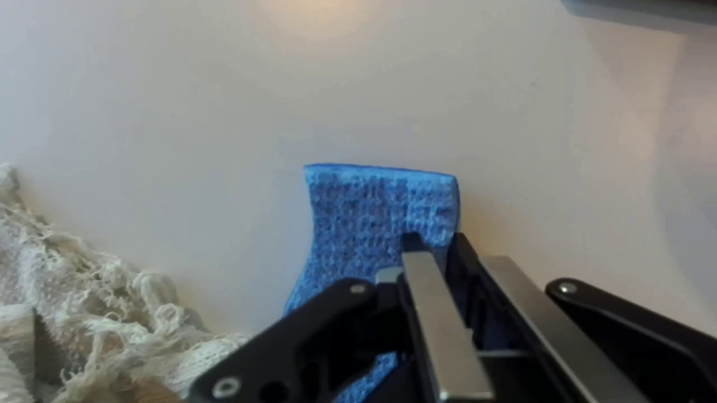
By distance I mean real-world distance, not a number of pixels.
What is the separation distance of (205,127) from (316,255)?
3.14 inches

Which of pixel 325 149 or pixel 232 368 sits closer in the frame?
pixel 232 368

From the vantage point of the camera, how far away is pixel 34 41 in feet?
0.635

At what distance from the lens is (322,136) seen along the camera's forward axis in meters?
0.187

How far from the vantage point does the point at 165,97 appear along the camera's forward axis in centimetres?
19.1

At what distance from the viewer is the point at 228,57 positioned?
0.610ft

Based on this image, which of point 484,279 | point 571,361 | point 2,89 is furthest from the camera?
point 2,89

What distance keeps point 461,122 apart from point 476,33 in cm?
3.8

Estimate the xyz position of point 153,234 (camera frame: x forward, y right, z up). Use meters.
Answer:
(0.198, -0.100, -0.015)

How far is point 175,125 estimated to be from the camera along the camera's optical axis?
0.192m

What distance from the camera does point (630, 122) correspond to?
175 millimetres

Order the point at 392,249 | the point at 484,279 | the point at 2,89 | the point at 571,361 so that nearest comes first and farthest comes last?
the point at 571,361
the point at 484,279
the point at 392,249
the point at 2,89

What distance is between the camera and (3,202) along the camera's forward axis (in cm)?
19.8

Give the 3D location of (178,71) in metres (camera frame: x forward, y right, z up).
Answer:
(0.189, -0.083, 0.061)

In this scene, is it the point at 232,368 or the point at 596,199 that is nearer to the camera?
the point at 232,368

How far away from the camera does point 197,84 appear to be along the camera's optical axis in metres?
0.189

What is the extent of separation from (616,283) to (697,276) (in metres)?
0.034

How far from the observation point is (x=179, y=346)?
0.182 metres

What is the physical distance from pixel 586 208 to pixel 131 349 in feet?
0.668

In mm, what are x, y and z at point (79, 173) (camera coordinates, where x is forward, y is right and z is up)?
(199, -136, 14)

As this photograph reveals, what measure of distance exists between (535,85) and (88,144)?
0.679 feet

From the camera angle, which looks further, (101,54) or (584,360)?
(101,54)

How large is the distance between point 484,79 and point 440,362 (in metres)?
0.135
